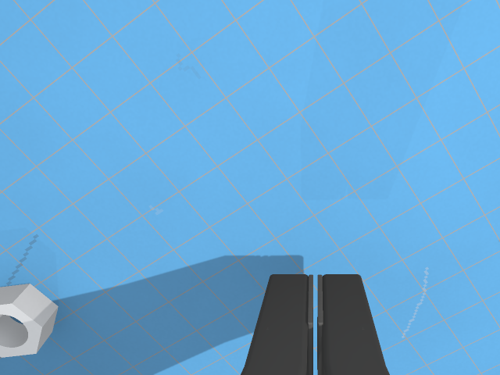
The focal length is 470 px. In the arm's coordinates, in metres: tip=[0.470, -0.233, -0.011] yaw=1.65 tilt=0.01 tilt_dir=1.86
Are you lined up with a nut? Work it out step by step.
Nut: pixel (23, 308)
Spot straight below the gripper: (315, 270)
Error right in the image ~ -0.073 m
Error up in the image ~ -0.005 m
Image right, in the arm's axes = (cos(yaw), sin(yaw)) = (cos(1.65), sin(1.65)) = (-0.079, 0.997)
Image up, in the arm's axes = (-sin(yaw), cos(yaw)) = (-0.997, -0.079)
Move = error right * image right + error up * image up = -0.073 * (-0.079, 0.997) + (-0.005) * (-0.997, -0.079) = (0.011, -0.072) m
Target = tip + move = (0.470, -0.233) + (0.011, -0.072) = (0.481, -0.305) m
Distance to move = sqrt(0.011**2 + (-0.072)**2) = 0.073 m
Lined up (within 0.02 m)? 0.073 >= 0.02, so no
